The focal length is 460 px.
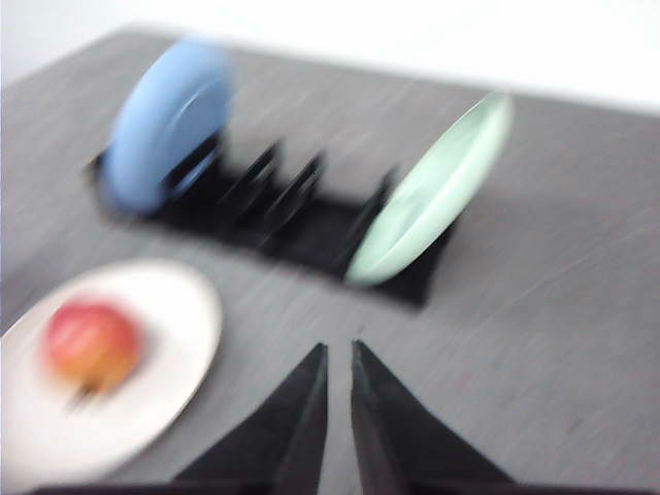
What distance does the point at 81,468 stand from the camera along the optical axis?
35.0 centimetres

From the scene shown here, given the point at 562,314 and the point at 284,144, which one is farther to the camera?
the point at 284,144

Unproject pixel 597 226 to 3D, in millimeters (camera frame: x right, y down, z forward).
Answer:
(292, -22, 530)

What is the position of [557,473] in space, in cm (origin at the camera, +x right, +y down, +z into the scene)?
(16.2, 16.9, 34.7)

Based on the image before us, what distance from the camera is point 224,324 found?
1.499 feet

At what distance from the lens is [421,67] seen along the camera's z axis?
80.9cm

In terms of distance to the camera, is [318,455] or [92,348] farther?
[92,348]

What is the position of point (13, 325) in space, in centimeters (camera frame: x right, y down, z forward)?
(-30.1, 7.3, 43.3)

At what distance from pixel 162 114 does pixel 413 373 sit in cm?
33.4

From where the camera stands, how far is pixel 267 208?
562 millimetres

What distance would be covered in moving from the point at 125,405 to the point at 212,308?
0.351ft

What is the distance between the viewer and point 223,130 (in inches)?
22.77

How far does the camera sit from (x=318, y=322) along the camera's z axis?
45.3 cm

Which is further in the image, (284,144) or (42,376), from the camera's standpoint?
(284,144)

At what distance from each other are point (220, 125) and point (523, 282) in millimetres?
387

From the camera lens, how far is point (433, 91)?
0.761 meters

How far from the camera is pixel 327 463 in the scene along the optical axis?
1.181 ft

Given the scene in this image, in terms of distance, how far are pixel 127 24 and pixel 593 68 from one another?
941 mm

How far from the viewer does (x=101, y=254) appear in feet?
1.745

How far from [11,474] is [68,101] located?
0.641m

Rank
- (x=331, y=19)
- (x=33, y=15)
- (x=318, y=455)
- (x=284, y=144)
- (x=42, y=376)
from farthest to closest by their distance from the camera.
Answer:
(x=33, y=15), (x=331, y=19), (x=284, y=144), (x=42, y=376), (x=318, y=455)

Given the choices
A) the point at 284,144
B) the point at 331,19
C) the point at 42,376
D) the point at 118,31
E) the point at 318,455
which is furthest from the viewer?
the point at 118,31

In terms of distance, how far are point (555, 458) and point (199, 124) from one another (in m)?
0.462
